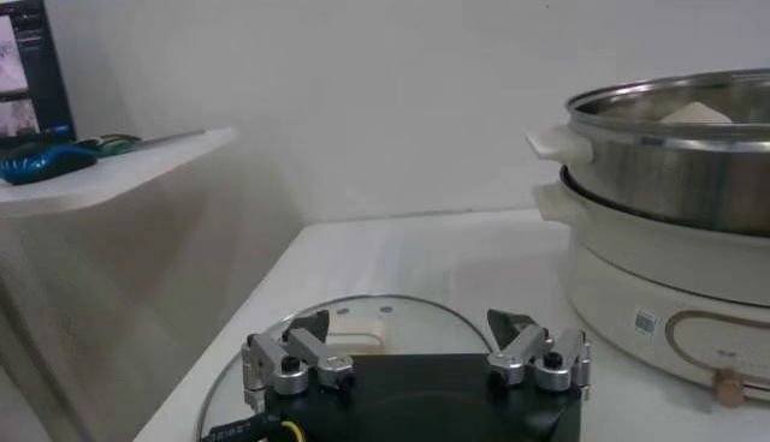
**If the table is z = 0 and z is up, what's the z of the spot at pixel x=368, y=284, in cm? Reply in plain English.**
Its height is 0.0 cm.

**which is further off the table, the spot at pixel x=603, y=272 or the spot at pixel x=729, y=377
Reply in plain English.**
The spot at pixel x=603, y=272 is higher.

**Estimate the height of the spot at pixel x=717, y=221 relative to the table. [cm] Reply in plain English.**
Its height is 15.7 cm.

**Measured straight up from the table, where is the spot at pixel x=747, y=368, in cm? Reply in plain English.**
It's 4.2 cm up.

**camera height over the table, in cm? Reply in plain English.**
It's 28.9 cm up.

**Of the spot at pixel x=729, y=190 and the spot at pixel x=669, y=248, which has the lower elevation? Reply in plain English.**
It's the spot at pixel x=669, y=248.

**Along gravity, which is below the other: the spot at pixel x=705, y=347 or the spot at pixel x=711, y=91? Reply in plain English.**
It's the spot at pixel x=705, y=347.

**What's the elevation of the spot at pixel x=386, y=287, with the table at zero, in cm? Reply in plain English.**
Its height is 0.0 cm.

